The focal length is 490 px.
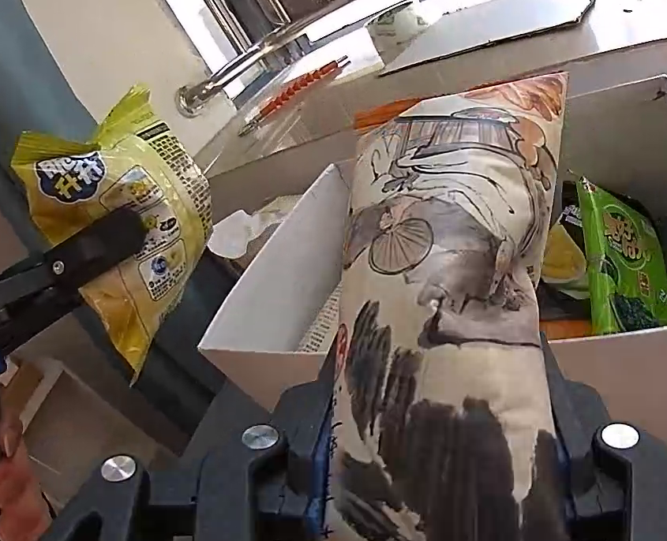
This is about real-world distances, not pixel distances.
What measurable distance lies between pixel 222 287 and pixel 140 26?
1.696 feet

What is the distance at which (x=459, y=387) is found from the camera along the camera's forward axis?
0.238 feet

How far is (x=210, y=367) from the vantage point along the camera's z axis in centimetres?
81.5

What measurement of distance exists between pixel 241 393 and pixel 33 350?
819 mm

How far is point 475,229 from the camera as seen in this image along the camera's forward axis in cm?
9.0

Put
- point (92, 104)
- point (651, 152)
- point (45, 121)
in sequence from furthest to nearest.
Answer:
point (92, 104) > point (45, 121) > point (651, 152)

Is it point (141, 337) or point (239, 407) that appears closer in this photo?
point (141, 337)

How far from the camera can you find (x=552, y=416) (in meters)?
0.073

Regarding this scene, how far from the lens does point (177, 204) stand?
19.9cm

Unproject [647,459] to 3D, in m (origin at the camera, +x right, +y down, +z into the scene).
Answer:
(0.048, 0.032, 0.061)

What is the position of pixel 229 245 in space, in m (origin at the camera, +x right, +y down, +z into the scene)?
(-0.113, -0.025, 0.516)

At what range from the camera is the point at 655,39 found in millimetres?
277

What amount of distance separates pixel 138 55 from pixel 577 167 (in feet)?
2.621

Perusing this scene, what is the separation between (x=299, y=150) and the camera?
54.3cm

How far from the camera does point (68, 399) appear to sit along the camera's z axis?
98.0 cm

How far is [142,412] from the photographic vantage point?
1.139 meters

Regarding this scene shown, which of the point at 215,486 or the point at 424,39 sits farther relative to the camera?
the point at 424,39

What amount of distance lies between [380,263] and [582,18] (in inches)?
17.16

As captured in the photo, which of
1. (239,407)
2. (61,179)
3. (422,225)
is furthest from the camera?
(239,407)

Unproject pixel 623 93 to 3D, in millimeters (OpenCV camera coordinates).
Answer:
(185, -114, 259)

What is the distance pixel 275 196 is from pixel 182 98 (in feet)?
1.353

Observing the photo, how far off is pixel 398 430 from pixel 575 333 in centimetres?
24.8

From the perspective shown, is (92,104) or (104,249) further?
(92,104)
